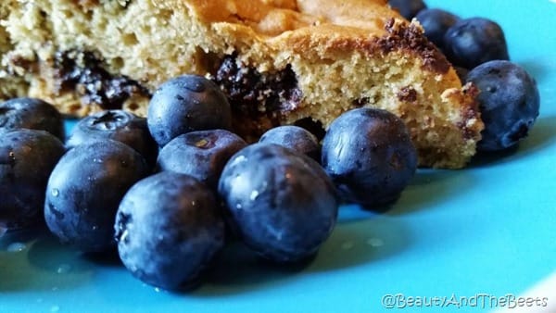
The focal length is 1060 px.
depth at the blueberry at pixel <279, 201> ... 13.4 cm.
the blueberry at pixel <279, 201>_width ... 1.6 cm.
